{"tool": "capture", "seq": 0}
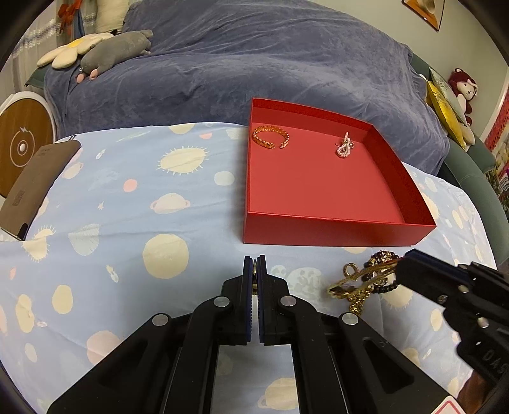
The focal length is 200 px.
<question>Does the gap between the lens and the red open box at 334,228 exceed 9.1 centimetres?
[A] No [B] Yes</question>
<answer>B</answer>
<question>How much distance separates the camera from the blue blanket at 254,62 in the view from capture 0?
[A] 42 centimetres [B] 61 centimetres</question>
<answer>B</answer>
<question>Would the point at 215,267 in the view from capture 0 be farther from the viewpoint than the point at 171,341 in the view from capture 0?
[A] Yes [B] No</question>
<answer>A</answer>
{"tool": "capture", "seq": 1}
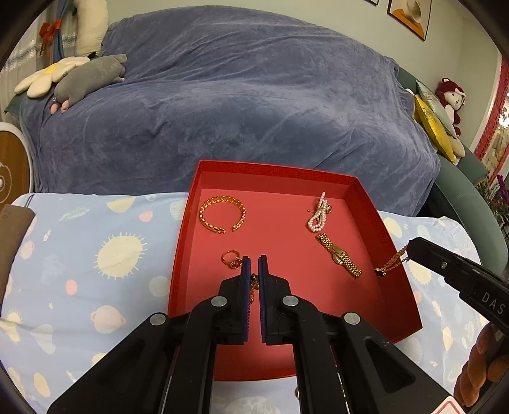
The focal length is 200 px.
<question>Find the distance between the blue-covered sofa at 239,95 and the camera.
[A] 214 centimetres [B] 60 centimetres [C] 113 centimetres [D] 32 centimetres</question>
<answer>B</answer>
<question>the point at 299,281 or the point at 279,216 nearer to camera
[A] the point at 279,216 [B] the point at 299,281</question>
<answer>B</answer>
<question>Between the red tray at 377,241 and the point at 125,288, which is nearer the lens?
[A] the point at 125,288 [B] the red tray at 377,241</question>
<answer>A</answer>
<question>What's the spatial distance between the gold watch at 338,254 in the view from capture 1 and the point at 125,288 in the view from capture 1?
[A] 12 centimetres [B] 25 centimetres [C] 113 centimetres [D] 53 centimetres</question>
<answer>B</answer>
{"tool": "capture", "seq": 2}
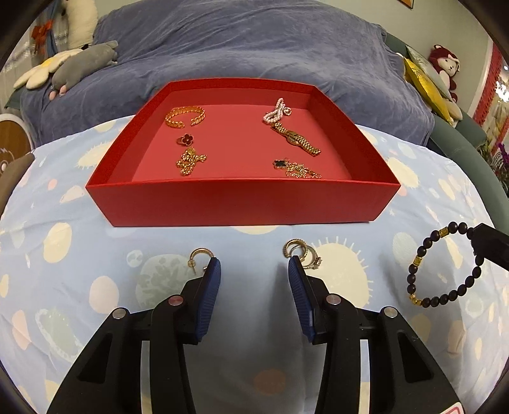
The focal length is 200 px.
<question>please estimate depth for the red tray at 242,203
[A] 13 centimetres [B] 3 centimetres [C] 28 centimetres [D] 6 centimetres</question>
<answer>A</answer>
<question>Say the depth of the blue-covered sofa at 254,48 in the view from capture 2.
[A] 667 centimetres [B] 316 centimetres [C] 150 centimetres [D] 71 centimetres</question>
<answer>D</answer>
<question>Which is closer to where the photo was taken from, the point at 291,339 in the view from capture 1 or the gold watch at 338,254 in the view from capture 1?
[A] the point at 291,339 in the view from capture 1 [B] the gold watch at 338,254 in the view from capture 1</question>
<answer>A</answer>
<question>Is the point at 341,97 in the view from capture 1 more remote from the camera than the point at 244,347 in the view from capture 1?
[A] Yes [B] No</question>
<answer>A</answer>
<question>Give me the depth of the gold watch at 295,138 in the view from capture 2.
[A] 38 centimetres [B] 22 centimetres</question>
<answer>B</answer>
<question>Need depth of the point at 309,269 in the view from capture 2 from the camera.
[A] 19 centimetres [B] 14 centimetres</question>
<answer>B</answer>
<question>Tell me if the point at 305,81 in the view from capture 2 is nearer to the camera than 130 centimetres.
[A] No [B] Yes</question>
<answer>B</answer>
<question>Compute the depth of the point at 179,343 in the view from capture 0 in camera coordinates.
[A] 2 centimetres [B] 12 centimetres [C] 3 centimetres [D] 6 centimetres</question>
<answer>D</answer>
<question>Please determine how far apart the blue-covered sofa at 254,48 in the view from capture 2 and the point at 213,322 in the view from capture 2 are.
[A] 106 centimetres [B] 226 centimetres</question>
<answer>A</answer>
